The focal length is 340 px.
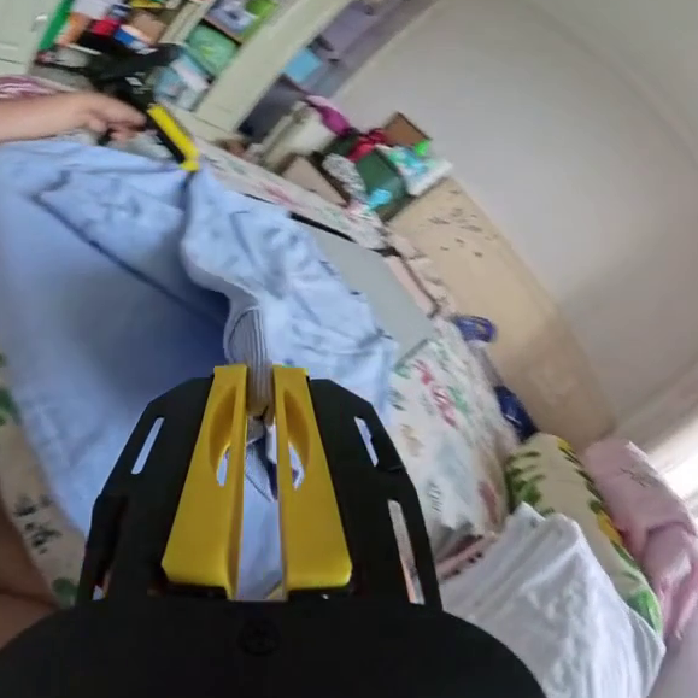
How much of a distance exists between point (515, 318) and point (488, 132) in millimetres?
1557

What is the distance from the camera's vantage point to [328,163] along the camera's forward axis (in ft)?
8.03

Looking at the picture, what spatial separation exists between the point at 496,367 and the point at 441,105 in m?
2.25

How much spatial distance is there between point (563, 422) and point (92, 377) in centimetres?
303.8

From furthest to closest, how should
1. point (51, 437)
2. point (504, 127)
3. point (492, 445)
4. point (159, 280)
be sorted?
point (504, 127), point (492, 445), point (159, 280), point (51, 437)

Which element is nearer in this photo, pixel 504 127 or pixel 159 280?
pixel 159 280

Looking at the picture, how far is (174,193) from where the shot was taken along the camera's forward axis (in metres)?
0.52

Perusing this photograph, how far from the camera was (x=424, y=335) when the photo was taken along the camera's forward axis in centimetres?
147.5

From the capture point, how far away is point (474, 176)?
8.628ft

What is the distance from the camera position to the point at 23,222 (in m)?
0.26

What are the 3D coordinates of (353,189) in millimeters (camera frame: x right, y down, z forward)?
(74, -1154, 2399)

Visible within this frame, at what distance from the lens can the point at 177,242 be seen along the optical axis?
44.5cm

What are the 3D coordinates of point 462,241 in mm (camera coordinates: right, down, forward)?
(933, -857, 2694)

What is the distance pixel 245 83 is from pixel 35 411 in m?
3.33

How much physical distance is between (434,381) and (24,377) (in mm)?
1113

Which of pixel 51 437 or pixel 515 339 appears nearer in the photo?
pixel 51 437

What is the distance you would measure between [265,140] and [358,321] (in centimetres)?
274.3

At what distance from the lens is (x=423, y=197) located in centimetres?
275.8

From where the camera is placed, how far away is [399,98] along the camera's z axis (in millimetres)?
2710

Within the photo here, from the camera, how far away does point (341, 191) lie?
93.81 inches

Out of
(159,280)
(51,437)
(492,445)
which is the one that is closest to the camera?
(51,437)

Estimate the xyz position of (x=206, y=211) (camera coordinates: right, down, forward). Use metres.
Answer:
(-0.240, -0.251, 0.549)

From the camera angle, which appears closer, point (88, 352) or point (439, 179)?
point (88, 352)
